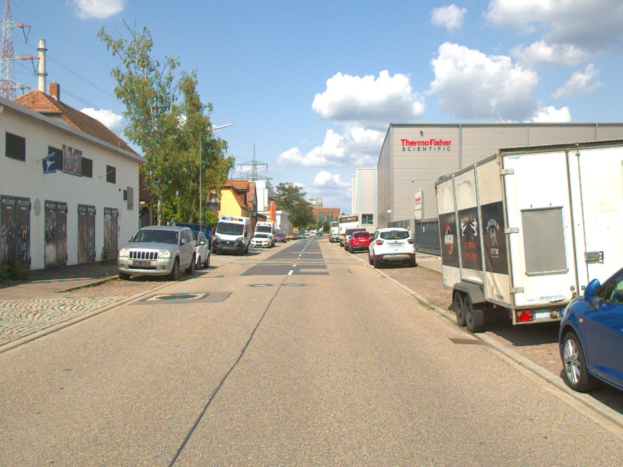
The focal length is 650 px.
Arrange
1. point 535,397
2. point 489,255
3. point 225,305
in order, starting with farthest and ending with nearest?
1. point 225,305
2. point 489,255
3. point 535,397

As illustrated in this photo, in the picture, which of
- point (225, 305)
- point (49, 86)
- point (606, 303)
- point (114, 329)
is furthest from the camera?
point (49, 86)

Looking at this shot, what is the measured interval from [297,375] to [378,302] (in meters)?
8.17

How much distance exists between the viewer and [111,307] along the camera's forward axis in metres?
14.6

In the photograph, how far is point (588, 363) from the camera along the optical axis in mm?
6396

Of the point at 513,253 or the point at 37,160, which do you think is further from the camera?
the point at 37,160

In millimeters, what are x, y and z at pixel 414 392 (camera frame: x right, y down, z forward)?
(1033, 1519, 6559)

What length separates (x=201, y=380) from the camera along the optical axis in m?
7.05

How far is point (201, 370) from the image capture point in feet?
24.7

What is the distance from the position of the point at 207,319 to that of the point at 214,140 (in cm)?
4212

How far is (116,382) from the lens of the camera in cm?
706

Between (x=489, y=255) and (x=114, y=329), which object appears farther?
(x=114, y=329)

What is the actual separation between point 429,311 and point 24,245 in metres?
12.3

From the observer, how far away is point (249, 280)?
2123cm

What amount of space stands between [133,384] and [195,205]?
4364 cm

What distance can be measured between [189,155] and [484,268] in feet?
105

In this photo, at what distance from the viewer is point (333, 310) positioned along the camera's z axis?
43.9 feet

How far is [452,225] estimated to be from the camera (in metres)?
12.6

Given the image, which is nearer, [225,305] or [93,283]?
[225,305]

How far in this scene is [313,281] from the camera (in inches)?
800

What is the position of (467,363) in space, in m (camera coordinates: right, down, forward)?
(1.93, 1.53, 8.07)

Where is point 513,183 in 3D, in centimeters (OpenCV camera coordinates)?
(283, -67, 911)

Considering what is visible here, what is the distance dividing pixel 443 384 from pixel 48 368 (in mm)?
4768
